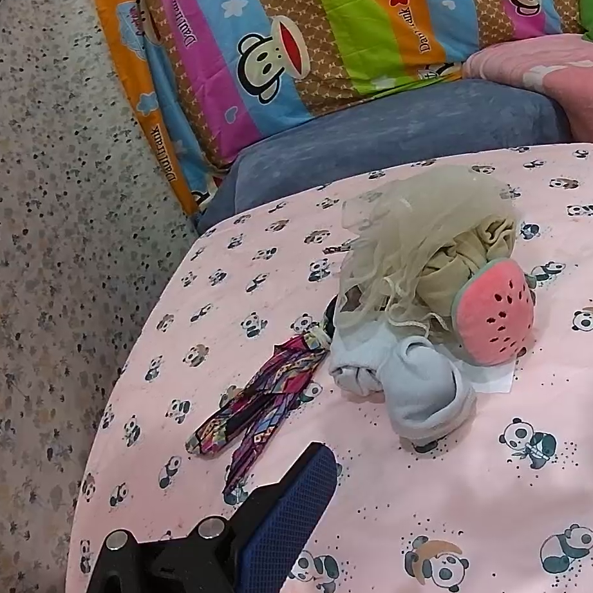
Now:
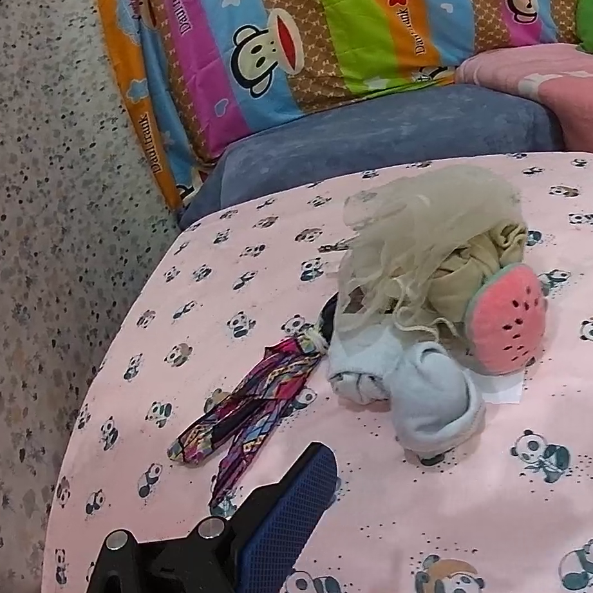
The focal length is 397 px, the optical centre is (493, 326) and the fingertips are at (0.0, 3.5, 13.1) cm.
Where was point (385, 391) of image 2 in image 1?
[380, 383]
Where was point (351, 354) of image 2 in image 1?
[350, 349]
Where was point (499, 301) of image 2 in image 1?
[483, 295]
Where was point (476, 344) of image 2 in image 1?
[463, 337]
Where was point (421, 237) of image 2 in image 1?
[407, 238]
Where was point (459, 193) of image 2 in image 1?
[444, 193]
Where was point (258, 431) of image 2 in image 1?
[268, 423]
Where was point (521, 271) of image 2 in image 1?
[505, 265]
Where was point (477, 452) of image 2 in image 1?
[467, 439]
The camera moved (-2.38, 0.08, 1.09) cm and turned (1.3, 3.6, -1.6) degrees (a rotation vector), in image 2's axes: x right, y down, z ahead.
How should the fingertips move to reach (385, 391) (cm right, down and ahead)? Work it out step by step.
Match in image 1: (380, 383)
Lens distortion: small
With the camera's turn undone = (380, 383) rotated by (-1.3, -3.6, 1.6) degrees = (350, 390)
Parallax in x = 350 - 385 = -35 px
Pixels from centre = 350 - 493 = -143 px
Depth = (focal length * move right - pixels from centre * move ahead) / parallax = (397 * (-2.38) - (-143) * 1.09) / (-35) = (-944.86 - (-155.87)) / (-35) = -788.99 / (-35) = 22.5 cm
Right of the camera ~ -6.3 cm
Down from the camera ~ 3.8 cm
Offset = (right, down, depth) - fingertips = (-6.3, 3.8, 22.5) - (0.0, 3.5, 13.1) = (-6.3, 0.3, 9.4) cm
If I closed now, would that point be between the fingertips? no
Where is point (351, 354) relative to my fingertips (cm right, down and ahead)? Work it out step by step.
Match in image 1: (350, 349)
Lens distortion: small
With the camera's turn undone = (350, 349) rotated by (-1.3, -3.6, 1.6) degrees = (320, 354)
Parallax in x = 320 - 351 = -31 px
Pixels from centre = 320 - 493 = -173 px
Depth = (focal length * move right - pixels from centre * move ahead) / parallax = (397 * (-2.38) - (-173) * 1.09) / (-31) = (-944.86 - (-188.57)) / (-31) = -756.29 / (-31) = 24.4 cm
Right of the camera ~ -9.1 cm
Down from the camera ~ 1.8 cm
Offset = (right, down, depth) - fingertips = (-9.1, 1.8, 24.4) - (0.0, 3.5, 13.1) = (-9.1, -1.7, 11.3) cm
If I closed now, would that point be between the fingertips? no
